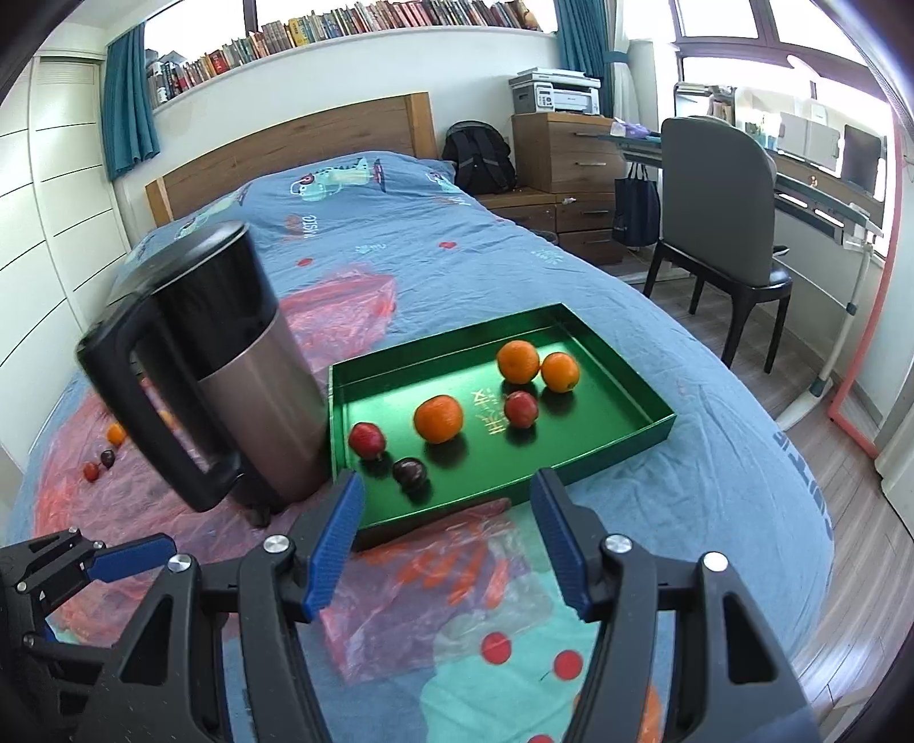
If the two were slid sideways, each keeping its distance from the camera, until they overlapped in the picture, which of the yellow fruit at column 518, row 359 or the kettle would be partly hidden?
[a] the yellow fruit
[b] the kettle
[a] the yellow fruit
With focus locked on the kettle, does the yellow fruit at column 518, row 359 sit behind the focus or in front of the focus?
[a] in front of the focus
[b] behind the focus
[b] behind the focus
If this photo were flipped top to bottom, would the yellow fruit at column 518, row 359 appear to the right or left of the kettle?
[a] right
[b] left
[a] right
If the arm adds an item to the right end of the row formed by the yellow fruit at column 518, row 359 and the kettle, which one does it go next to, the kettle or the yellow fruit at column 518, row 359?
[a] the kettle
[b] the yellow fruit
[b] the yellow fruit
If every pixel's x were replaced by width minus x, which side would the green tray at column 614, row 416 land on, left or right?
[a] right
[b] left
[b] left
